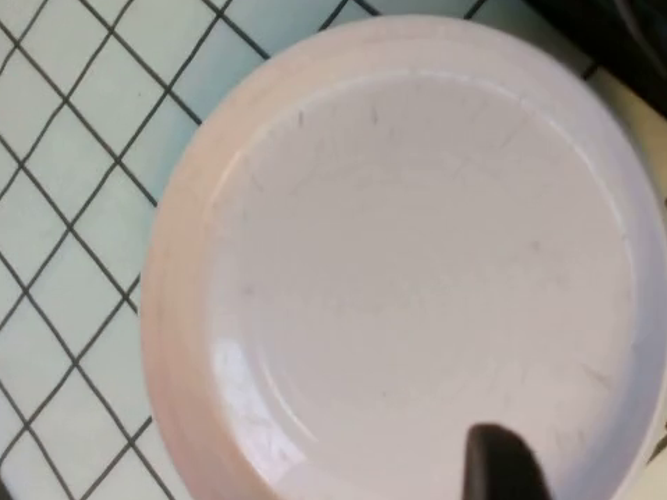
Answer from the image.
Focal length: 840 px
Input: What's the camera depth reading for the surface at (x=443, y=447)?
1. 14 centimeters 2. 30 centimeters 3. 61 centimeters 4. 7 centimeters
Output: 2
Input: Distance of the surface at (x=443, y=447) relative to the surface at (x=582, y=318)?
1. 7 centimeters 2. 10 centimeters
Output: 1
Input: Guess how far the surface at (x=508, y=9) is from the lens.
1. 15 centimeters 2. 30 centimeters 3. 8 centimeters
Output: 2
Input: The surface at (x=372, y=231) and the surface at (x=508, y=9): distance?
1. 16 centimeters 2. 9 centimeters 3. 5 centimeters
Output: 2
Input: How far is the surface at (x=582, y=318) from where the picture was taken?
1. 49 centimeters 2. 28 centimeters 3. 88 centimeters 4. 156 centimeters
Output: 2
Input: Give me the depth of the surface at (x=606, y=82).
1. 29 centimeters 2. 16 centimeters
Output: 1
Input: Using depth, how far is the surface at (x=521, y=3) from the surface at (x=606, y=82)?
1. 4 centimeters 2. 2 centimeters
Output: 1
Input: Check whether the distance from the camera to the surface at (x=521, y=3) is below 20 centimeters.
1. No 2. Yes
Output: 1
